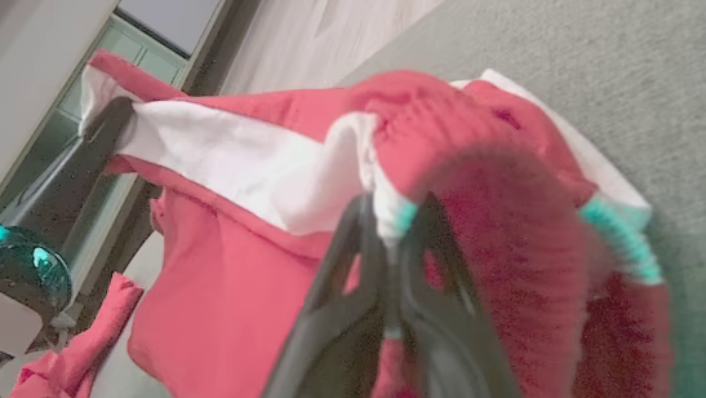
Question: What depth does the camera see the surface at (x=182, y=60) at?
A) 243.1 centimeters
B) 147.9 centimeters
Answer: A) 243.1 centimeters

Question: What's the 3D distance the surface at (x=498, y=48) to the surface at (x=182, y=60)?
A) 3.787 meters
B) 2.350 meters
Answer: B) 2.350 meters

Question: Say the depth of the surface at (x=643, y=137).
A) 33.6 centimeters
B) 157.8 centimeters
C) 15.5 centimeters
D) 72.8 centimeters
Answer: C) 15.5 centimeters

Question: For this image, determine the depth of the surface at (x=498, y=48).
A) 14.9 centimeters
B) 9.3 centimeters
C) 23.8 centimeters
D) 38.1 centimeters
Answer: C) 23.8 centimeters

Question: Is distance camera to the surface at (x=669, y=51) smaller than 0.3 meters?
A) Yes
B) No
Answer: A) Yes

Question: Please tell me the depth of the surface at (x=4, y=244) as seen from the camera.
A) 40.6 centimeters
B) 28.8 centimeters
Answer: B) 28.8 centimeters

